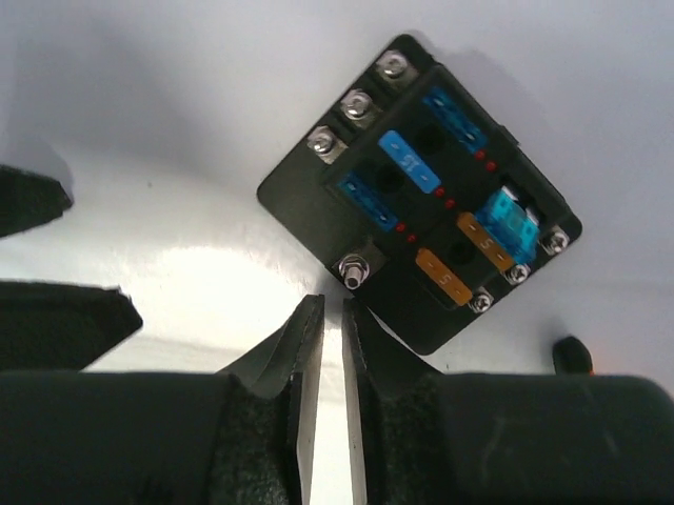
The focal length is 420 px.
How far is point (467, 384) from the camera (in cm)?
3.3
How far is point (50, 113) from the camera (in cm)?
14.4
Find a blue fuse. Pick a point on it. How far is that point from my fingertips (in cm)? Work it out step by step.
Where the fingertips would meet: at (324, 305), depth ≈ 14.9 cm
Blue fuse: at (509, 223), depth ≈ 11.8 cm
Ahead = object depth - fingertip depth = 11.8 - 14.9 = -3.1 cm
Right of the fingertips ≈ 5.4 cm
Down from the fingertips ≈ -2.7 cm
Straight-line distance = sqrt(ahead^2 + right^2 + down^2) = sqrt((-3.1)^2 + 5.4^2 + (-2.7)^2) = 6.8 cm
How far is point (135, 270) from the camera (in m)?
0.16
